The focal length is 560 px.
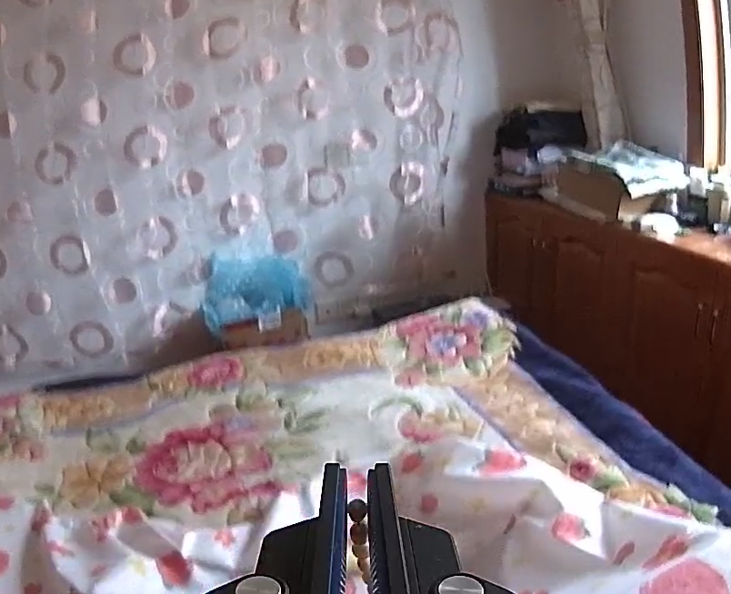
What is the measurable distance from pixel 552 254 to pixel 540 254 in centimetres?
6.3

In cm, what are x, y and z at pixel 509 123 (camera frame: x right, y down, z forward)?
(55.9, -68.1, 206.7)

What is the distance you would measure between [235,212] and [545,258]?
1116 millimetres

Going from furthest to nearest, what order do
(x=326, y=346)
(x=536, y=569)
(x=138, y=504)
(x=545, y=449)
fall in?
(x=326, y=346)
(x=545, y=449)
(x=138, y=504)
(x=536, y=569)

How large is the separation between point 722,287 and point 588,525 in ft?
3.069

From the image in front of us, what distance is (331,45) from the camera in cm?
183.9

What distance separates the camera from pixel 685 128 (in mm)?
1649

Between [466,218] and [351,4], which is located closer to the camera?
[351,4]

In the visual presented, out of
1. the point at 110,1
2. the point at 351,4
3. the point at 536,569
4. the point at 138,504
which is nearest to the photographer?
the point at 536,569

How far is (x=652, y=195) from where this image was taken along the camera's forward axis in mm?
1561

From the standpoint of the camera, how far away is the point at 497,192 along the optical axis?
2.167 meters

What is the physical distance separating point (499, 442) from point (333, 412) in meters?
0.346

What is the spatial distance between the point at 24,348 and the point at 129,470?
3.667ft

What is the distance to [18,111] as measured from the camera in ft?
5.007

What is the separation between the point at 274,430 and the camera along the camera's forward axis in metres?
1.076

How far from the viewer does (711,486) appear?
80.0 cm

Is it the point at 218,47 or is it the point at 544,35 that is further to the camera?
the point at 544,35

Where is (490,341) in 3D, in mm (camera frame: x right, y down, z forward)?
(302, 104, 1329)

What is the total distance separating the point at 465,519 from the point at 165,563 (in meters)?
0.443

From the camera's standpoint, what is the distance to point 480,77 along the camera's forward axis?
81.35 inches

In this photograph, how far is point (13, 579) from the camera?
639 millimetres

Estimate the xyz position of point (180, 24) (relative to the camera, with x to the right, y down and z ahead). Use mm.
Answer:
(-610, -926, 1647)

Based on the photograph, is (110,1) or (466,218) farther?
(466,218)
